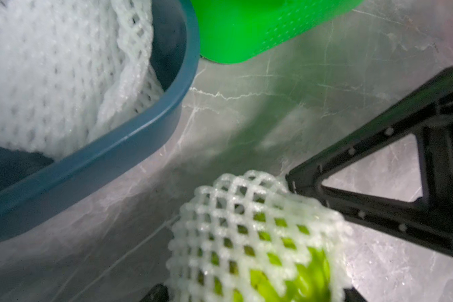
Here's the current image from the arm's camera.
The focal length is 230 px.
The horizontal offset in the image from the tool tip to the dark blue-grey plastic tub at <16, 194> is 0.08 metres left.
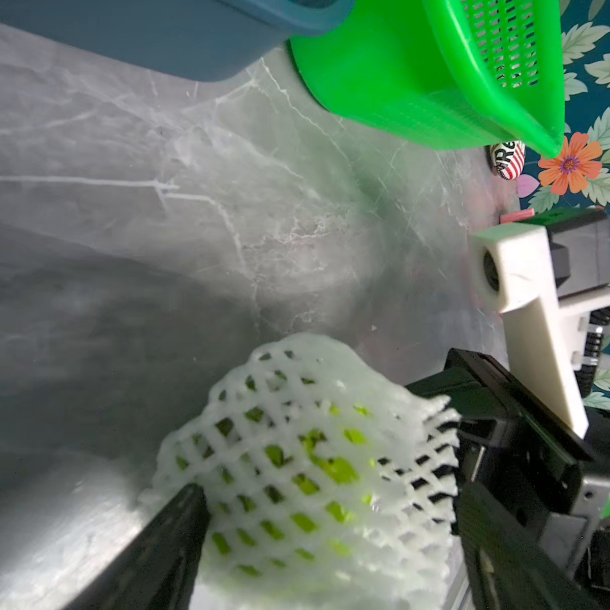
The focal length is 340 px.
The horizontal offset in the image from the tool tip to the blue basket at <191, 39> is 0.05 metres left.
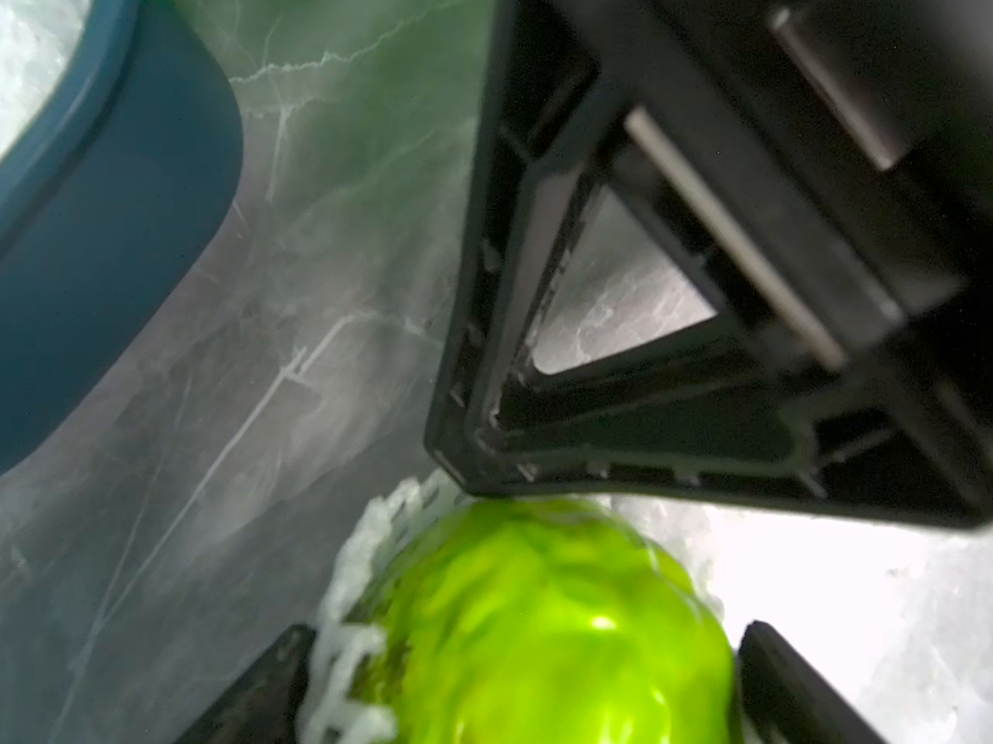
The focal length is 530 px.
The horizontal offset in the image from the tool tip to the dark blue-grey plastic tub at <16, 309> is 0.11 metres left.
